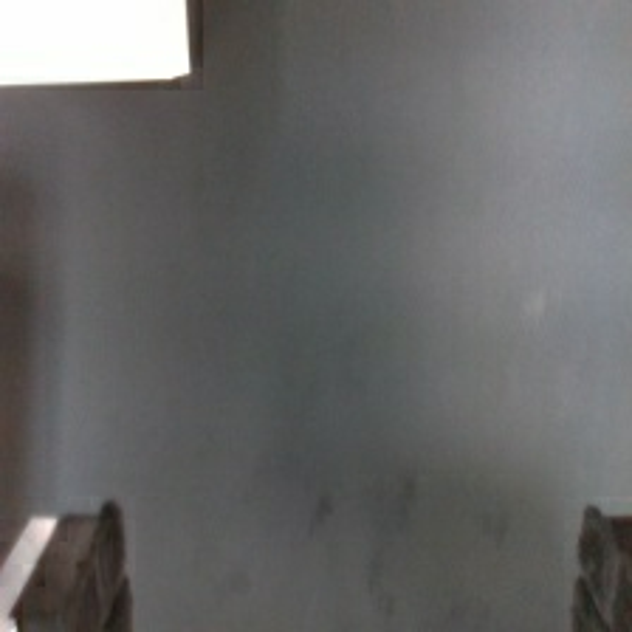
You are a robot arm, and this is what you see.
Question: How far is pixel (565, 232) away from pixel (252, 198) (inches)? Roughly is fine.
Answer: 5

Question: Estimate depth: pixel (393, 402). Measure in inches. Roughly is fine.
Answer: 8

Question: Give me the depth of pixel (252, 198). Measure in inches. Roughly is fine.
Answer: 7

Question: From the camera, how far is pixel (246, 317) (inches)? Roughly is fine.
Answer: 7

